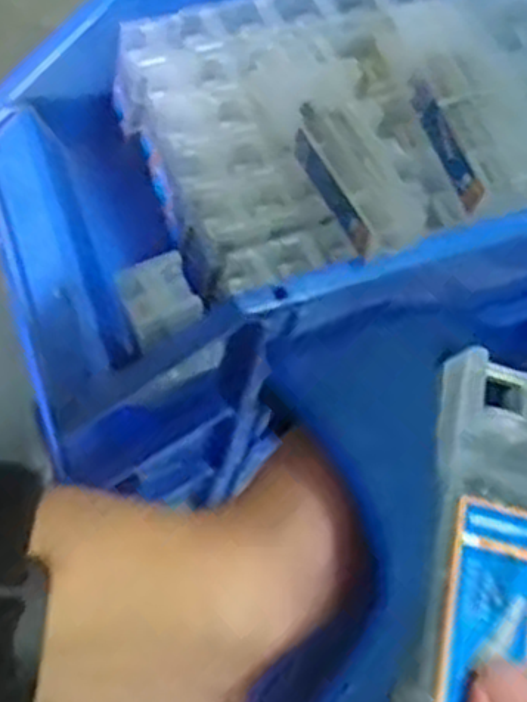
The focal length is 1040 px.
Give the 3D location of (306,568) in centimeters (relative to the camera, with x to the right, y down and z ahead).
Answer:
(1.0, 5.4, 27.5)

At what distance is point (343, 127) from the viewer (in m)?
0.479

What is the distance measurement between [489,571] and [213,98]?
303mm

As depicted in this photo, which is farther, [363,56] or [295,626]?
[363,56]

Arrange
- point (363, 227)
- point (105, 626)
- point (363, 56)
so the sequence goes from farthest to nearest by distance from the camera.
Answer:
point (363, 56) > point (363, 227) > point (105, 626)

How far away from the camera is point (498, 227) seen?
0.478m

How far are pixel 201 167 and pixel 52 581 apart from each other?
0.275 metres

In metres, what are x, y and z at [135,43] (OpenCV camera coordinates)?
(-0.067, -0.162, 0.528)

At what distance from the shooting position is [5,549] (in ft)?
0.881

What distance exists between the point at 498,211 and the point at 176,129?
162 millimetres

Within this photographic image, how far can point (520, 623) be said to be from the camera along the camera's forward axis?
0.931ft

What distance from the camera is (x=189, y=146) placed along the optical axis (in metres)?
0.501

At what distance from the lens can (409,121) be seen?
52.2cm

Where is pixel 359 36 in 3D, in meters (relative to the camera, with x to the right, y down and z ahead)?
(0.051, -0.166, 0.534)

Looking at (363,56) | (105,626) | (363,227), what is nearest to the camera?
(105,626)

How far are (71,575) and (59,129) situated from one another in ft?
1.217

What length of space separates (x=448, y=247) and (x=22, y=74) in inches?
9.72

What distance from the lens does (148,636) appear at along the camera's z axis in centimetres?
27.1

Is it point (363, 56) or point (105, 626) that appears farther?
point (363, 56)

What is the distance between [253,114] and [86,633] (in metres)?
0.307

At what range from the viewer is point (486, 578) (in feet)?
0.935

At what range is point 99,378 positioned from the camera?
510mm
